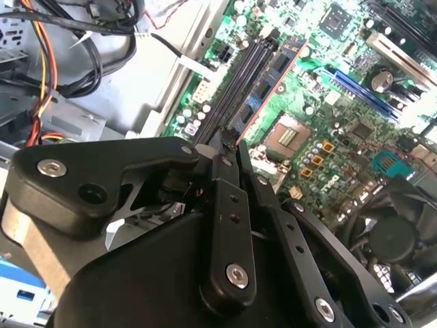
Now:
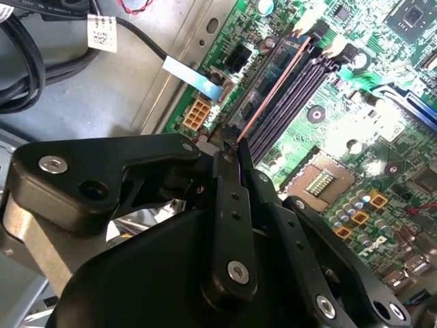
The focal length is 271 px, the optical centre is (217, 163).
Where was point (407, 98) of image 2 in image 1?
[336, 74]
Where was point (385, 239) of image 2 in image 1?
[338, 177]
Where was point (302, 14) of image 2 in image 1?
[264, 24]
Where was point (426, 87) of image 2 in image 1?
[350, 66]
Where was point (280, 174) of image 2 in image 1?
[260, 132]
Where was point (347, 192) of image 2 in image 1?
[307, 142]
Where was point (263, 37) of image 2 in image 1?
[242, 40]
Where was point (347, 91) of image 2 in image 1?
[299, 71]
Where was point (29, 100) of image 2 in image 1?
[93, 87]
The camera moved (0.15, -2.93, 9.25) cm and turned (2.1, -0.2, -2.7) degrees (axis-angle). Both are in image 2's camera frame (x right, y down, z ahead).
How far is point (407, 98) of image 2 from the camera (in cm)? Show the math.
Match in image 1: (336, 74)
Lens distortion: small
With the camera's turn undone = (336, 74) rotated by (-2.1, 0.2, 2.7) degrees = (340, 90)
Disparity in x = 340 - 407 = -67 px
Pixels from centre = 340 - 217 = 123 px
Depth = (focal length * move right - pixels from centre * move ahead) / disparity = (271 * 0.15 - 123 * 9.25) / (-67) = (40.65 - 1137.75) / (-67) = -1097.1 / (-67) = 16.4 cm
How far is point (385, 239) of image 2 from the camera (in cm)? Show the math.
Match in image 1: (338, 177)
Lens distortion: small
With the camera's turn undone = (338, 177) rotated by (-2.1, 0.2, 2.7) degrees = (338, 193)
Disparity in x = 338 - 385 = -47 px
Pixels from centre = 338 - 217 = 121 px
Depth = (focal length * move right - pixels from centre * move ahead) / disparity = (271 * 0.15 - 121 * 9.25) / (-47) = (40.65 - 1119.25) / (-47) = -1078.6 / (-47) = 22.9 cm
